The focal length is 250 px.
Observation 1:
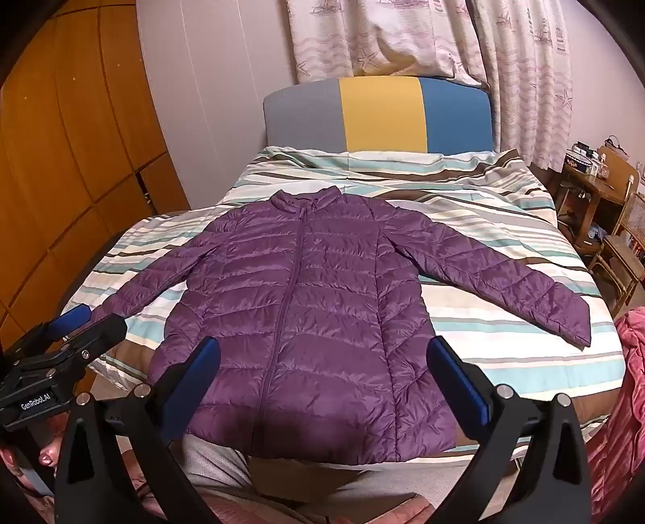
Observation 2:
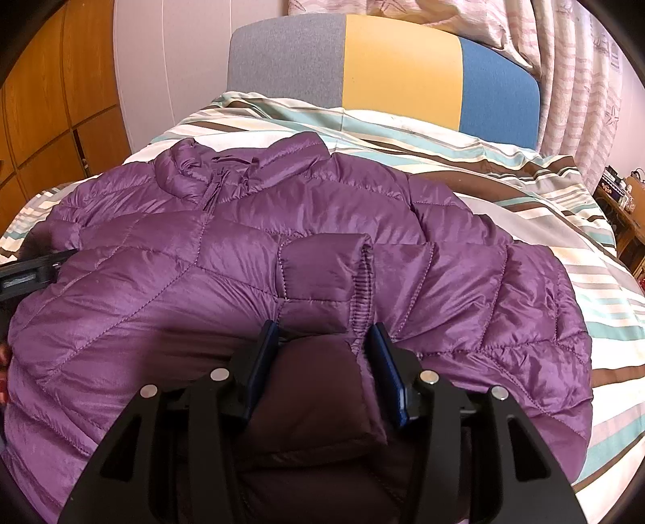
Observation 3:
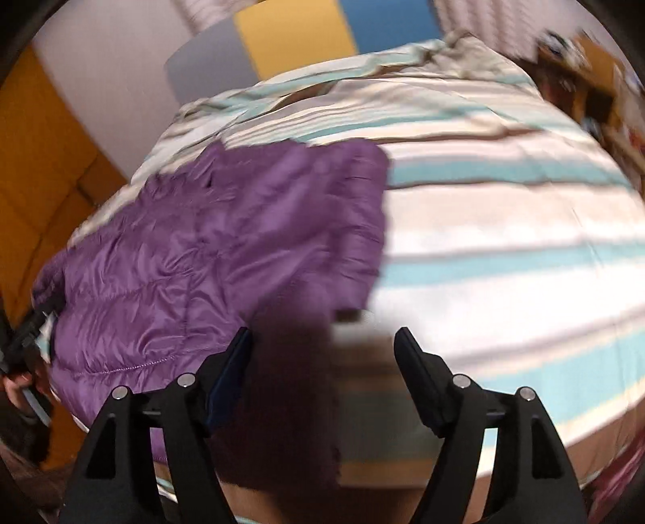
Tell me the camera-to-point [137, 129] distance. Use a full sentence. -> From the viewpoint of this photo, point [137, 129] is 106.1 centimeters away.
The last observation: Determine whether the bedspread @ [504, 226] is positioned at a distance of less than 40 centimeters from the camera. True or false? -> True.
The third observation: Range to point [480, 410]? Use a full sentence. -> Seen from the camera, point [480, 410] lies at a depth of 5.7 centimeters.
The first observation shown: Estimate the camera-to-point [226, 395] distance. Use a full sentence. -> Seen from the camera, point [226, 395] lies at a depth of 26.8 centimeters.
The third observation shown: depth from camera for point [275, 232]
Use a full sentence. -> Point [275, 232] has a depth from the camera of 19.8 centimeters.
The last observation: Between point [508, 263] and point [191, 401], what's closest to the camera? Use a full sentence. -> Of point [508, 263] and point [191, 401], the one in front from the camera's view is point [191, 401].
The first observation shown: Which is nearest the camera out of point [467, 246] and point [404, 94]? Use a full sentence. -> Of point [467, 246] and point [404, 94], the camera is closer to point [467, 246].
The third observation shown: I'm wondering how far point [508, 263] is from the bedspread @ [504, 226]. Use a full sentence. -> The vector from the bedspread @ [504, 226] to point [508, 263] has a length of 3.7 centimeters.
